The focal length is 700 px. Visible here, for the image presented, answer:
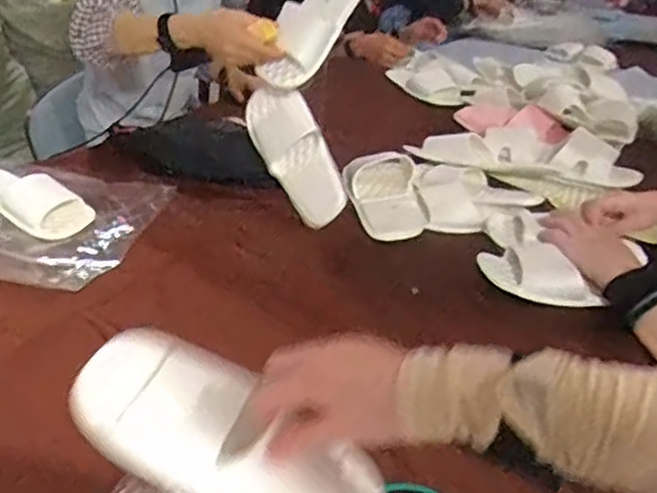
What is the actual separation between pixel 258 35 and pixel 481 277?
0.461m

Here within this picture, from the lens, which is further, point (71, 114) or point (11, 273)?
point (71, 114)

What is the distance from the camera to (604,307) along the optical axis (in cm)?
95.4

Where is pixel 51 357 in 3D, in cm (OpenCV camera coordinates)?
(-30.6, 12.3, 74.9)

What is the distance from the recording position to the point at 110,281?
0.858 meters

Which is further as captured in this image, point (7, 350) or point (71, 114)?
point (71, 114)

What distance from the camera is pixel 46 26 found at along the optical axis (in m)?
2.562

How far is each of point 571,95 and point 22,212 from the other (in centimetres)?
113.4

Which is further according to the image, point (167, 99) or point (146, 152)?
point (167, 99)

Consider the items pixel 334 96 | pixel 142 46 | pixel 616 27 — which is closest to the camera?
pixel 142 46

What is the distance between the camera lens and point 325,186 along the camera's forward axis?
1026mm

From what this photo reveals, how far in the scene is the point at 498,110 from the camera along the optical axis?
150.2 centimetres

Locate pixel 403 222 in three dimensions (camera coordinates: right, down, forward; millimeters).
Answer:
(113, -37, 1074)

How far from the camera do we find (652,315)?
2.958 ft

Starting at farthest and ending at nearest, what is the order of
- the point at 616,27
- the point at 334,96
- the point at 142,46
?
the point at 616,27 > the point at 334,96 > the point at 142,46

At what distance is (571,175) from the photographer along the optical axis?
49.40 inches

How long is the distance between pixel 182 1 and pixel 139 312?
2.606 feet

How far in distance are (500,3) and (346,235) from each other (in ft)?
6.410

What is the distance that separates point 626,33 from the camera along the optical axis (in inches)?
101.80

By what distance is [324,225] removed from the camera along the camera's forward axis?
1.027 meters

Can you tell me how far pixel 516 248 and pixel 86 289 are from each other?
0.593 meters

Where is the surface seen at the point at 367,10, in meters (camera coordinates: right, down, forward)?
(0.146, -0.888, 2.631)

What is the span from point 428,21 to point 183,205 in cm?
126.7
